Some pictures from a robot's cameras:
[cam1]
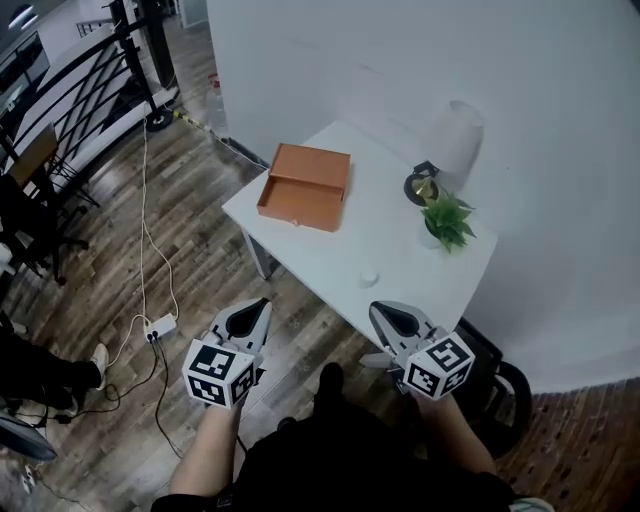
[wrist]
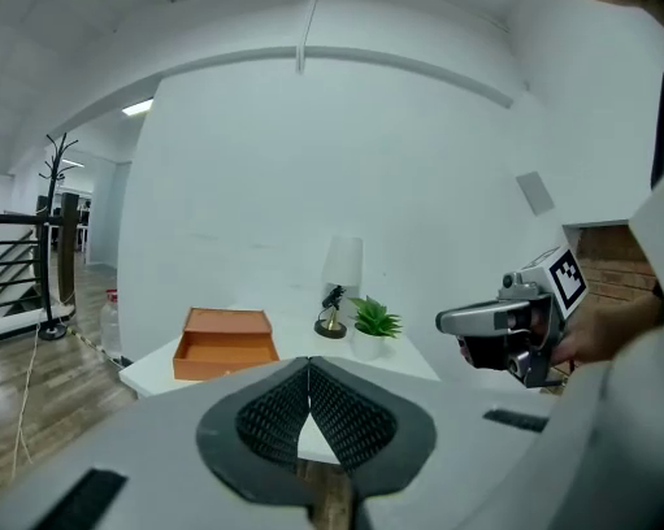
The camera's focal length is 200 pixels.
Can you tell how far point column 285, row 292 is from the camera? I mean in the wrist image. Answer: 86.1 centimetres
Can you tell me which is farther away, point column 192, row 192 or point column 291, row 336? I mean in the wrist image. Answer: Point column 192, row 192
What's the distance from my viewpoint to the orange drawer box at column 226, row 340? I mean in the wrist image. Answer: 47.6 centimetres
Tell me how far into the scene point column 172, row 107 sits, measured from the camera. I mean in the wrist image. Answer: 77.6 centimetres
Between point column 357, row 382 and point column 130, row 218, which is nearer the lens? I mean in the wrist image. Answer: Point column 357, row 382
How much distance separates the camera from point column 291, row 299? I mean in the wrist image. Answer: 86.4 centimetres
